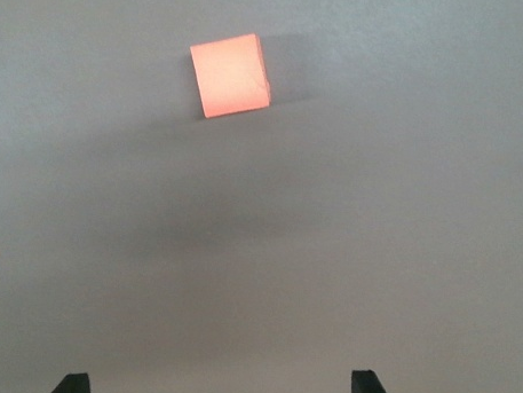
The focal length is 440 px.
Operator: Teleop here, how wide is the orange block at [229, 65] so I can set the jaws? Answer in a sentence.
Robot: The physical width of the orange block at [229, 65] comes out to 6.0 cm.
